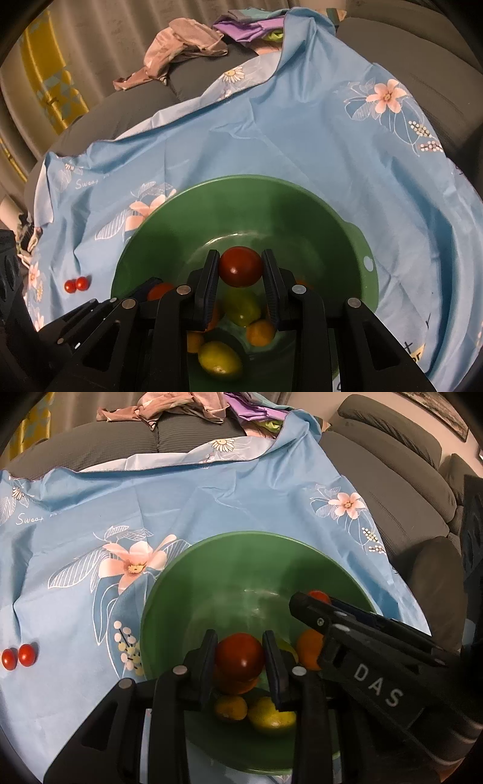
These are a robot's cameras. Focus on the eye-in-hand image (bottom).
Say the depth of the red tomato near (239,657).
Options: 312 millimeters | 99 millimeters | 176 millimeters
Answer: 99 millimeters
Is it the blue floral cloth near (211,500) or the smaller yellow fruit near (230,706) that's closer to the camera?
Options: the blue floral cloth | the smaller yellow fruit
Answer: the smaller yellow fruit
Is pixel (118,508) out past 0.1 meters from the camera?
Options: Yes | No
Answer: Yes
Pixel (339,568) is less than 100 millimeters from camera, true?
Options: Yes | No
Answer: No
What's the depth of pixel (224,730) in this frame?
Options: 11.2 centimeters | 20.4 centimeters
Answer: 11.2 centimeters
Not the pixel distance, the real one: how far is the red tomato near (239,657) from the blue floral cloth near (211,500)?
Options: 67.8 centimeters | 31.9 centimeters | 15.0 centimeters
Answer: 31.9 centimeters
